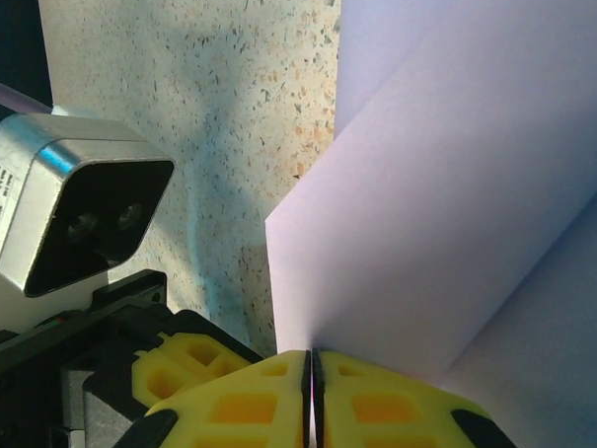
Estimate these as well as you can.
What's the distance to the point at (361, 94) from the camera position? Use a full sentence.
Looking through the camera, the point at (361, 94) is about 9.2 centimetres away.
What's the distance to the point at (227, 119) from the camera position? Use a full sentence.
Looking through the camera, the point at (227, 119) is about 15.2 centimetres away.
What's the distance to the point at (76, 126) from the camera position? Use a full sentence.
Looking through the camera, the point at (76, 126) is about 10.5 centimetres away.
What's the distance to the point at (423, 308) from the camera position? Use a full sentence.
Looking through the camera, the point at (423, 308) is about 8.2 centimetres away.
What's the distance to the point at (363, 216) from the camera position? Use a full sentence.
Looking through the camera, the point at (363, 216) is about 8.3 centimetres away.
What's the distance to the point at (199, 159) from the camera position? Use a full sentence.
Looking through the camera, the point at (199, 159) is about 17.8 centimetres away.
